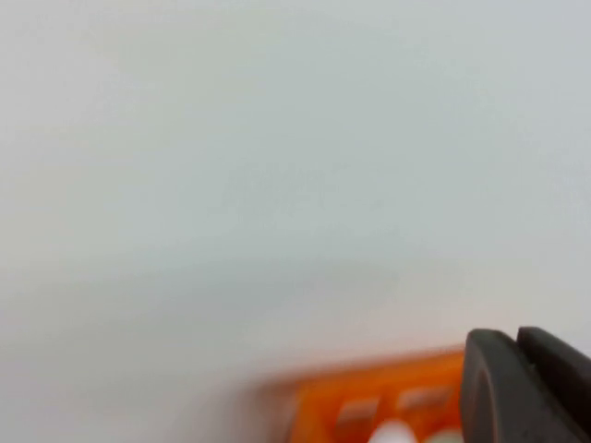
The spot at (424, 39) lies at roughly 11.5 inches from the camera.
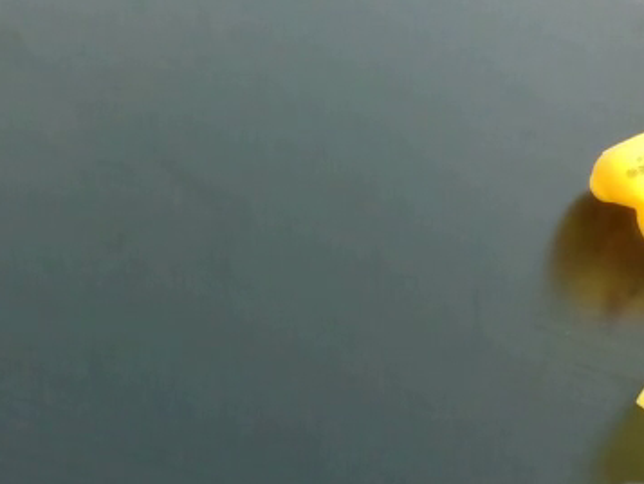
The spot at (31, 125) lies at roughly 13.5 inches from the camera.
